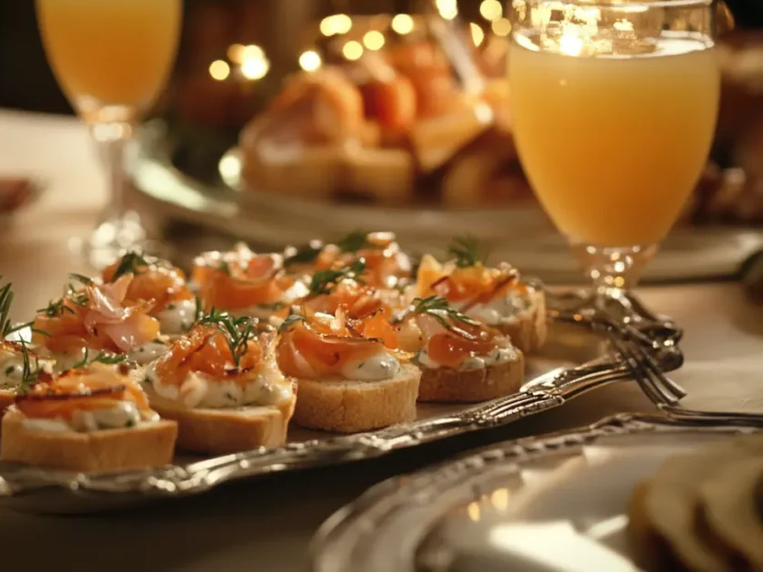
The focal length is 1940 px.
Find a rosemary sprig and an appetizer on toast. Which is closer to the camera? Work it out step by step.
Rosemary sprig: pixel (441, 311), depth ≈ 72.0 cm
Appetizer on toast: pixel (86, 422), depth ≈ 61.2 cm
Depths: 61.2 < 72.0
Closer: appetizer on toast
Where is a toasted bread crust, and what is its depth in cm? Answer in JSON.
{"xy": [88, 446], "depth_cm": 60.8}
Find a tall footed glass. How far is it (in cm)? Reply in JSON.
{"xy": [612, 108], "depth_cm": 77.2}
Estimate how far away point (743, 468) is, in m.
0.56
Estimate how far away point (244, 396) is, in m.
0.65
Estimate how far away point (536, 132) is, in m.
0.80
